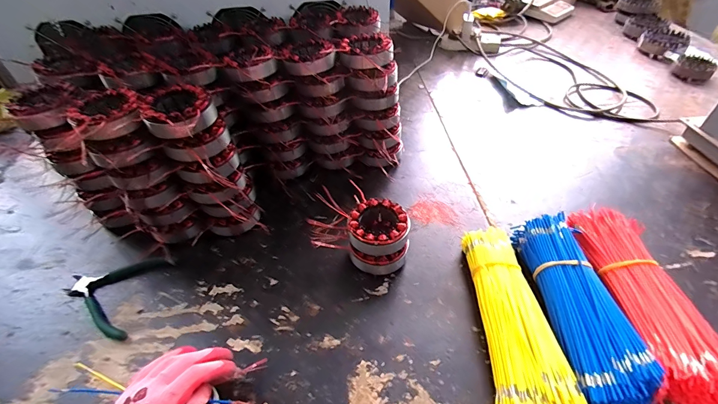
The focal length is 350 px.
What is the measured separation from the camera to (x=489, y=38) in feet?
3.39

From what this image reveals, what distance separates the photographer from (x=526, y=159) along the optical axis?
690 millimetres

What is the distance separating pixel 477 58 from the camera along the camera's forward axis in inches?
40.41

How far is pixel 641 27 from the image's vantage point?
1063mm

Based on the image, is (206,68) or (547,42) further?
(547,42)

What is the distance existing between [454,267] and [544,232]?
13.3 centimetres

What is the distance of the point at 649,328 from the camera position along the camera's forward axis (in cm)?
40.0

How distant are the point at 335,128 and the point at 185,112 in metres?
0.26

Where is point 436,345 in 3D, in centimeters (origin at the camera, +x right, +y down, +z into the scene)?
(9.7, 17.9, 43.3)

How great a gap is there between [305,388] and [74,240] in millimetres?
457

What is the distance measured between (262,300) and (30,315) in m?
0.33

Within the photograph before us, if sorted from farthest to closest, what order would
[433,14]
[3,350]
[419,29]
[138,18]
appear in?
[419,29]
[433,14]
[138,18]
[3,350]

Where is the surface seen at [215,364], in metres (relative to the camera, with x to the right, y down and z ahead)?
(-0.149, 0.169, 0.360)

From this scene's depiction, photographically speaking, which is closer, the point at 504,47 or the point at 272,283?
the point at 272,283

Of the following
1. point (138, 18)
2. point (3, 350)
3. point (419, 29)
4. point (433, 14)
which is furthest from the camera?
point (419, 29)

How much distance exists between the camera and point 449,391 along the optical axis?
15.53 inches

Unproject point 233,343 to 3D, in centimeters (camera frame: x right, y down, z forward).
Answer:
(-16.0, 18.1, 44.3)

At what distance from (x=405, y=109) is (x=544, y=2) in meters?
0.78

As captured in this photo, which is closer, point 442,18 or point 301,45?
point 301,45

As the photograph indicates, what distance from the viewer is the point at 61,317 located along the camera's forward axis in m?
0.48

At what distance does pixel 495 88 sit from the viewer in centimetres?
88.1

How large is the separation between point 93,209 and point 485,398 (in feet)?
2.07

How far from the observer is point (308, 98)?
0.59 metres
